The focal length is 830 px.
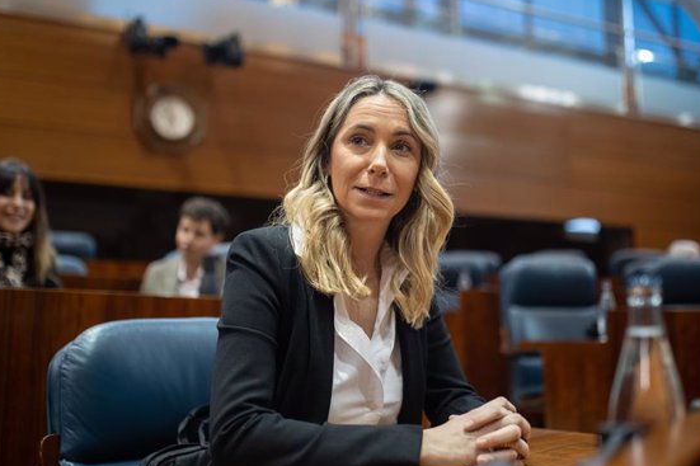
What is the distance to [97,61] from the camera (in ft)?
20.0

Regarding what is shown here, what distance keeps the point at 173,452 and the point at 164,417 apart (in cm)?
18

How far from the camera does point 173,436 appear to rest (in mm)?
1582

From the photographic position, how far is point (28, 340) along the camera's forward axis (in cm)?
244

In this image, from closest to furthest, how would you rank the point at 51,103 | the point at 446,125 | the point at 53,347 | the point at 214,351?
the point at 214,351
the point at 53,347
the point at 51,103
the point at 446,125

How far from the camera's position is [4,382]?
95.2 inches

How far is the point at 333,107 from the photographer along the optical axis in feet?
5.39

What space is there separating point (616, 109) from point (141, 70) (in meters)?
4.79

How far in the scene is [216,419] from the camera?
1.25 m

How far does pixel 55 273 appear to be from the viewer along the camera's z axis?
3.26 metres

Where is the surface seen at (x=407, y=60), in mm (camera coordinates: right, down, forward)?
(502, -1516, 7294)

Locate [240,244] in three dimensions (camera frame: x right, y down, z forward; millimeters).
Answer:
(-191, 20, 1453)

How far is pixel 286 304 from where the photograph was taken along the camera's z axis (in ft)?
4.67

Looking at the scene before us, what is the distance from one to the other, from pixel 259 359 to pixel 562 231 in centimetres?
745

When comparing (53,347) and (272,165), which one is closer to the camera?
(53,347)

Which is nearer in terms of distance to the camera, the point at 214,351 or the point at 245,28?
the point at 214,351

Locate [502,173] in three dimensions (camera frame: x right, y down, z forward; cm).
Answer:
(143, -56, 778)

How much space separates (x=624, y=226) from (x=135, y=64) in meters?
5.07

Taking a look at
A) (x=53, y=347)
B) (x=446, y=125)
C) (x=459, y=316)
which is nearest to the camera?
(x=53, y=347)

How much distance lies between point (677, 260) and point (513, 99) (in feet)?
13.9

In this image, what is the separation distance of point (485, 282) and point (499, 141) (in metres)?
2.25

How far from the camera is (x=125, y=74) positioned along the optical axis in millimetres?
6196
